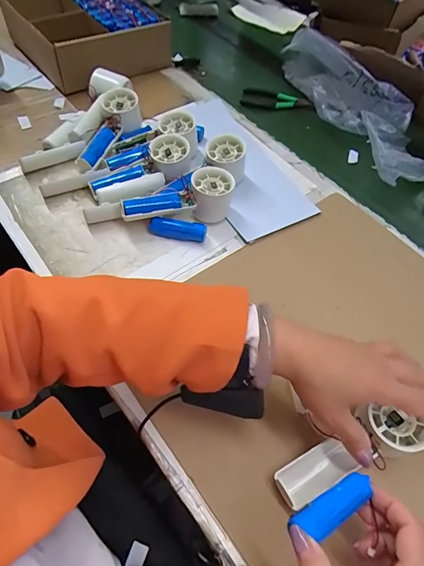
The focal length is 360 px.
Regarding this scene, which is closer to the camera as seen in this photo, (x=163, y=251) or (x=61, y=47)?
(x=163, y=251)

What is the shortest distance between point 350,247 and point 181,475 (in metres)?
0.356

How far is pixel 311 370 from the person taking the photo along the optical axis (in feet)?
0.906

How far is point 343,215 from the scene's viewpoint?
1.749 ft

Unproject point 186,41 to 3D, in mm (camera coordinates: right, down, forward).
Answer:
(-73, -690, 1036)

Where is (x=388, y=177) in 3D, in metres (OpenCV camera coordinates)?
(0.288, -0.171, 0.591)

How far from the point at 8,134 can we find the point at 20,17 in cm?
18.9

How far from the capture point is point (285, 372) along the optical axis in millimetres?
280

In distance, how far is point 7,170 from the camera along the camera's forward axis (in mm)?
522

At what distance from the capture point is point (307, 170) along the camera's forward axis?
59.0 centimetres

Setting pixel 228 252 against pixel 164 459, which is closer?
pixel 164 459

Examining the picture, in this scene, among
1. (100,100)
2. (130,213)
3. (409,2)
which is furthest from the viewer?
(409,2)

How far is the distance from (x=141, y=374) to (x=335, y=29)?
2.938 feet

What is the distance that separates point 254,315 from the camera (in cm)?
28.8

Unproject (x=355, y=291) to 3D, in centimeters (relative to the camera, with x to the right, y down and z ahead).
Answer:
(18.8, 1.0, 47.4)

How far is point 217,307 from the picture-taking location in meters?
0.275

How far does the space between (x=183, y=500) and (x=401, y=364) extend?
0.229 metres

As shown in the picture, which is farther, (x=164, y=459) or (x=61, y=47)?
(x=61, y=47)

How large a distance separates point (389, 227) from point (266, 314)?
33.9 cm

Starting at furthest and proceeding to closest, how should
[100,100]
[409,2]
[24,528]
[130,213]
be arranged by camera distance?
1. [409,2]
2. [100,100]
3. [130,213]
4. [24,528]

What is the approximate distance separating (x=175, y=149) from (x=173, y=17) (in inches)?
23.42

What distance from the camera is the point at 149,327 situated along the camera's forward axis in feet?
0.859

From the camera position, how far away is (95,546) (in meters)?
0.301
